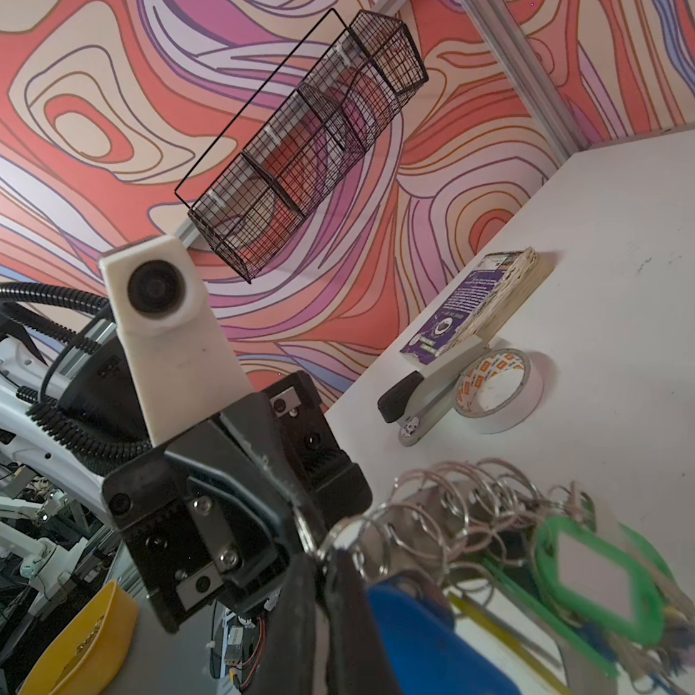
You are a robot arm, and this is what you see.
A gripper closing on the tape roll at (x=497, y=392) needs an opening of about 8.5 centimetres.
